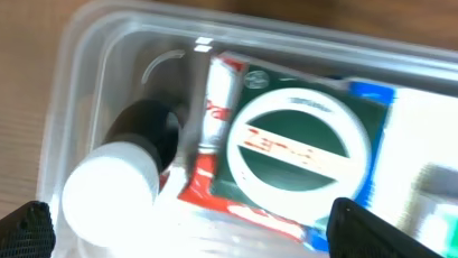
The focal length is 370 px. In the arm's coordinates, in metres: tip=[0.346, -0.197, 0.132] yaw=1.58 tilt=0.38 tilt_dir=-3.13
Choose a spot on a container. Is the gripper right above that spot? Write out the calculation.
Container: pixel (206, 252)
Spot straight below the gripper: (178, 127)
Gap right in the image ≈ 0.020 m
Gap up in the image ≈ -0.084 m
Image right, in the arm's axes = (cos(yaw), sin(yaw)) = (cos(1.58), sin(1.58)) = (-0.009, 1.000)
Image up, in the arm's axes = (-sin(yaw), cos(yaw)) = (-1.000, -0.009)
Move = gap right × image right + gap up × image up = 0.020 × (-0.009, 1.000) + (-0.084) × (-1.000, -0.009) = (0.084, 0.021) m
New position = tip + move = (0.346, -0.197) + (0.084, 0.021) = (0.430, -0.176) m
Length of the move = √(0.084² + 0.021²) = 0.087 m
Lined up (within 0.02 m)? 0.087 ≥ 0.02, so no
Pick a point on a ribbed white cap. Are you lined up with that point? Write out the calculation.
Ribbed white cap: pixel (112, 184)
Spot straight below the gripper: (178, 127)
Gap right in the image ≈ -0.021 m
Gap up in the image ≈ 0.001 m
Image right, in the arm's axes = (cos(yaw), sin(yaw)) = (cos(1.58), sin(1.58)) = (-0.009, 1.000)
Image up, in the arm's axes = (-sin(yaw), cos(yaw)) = (-1.000, -0.009)
Move = gap right × image right + gap up × image up = -0.021 × (-0.009, 1.000) + 0.001 × (-1.000, -0.009) = (-0.001, -0.021) m
New position = tip + move = (0.346, -0.197) + (-0.001, -0.021) = (0.345, -0.218) m
Length of the move = √((-0.001)² + (-0.021)²) = 0.021 m
Lined up (within 0.02 m)? 0.021 ≥ 0.02, so no
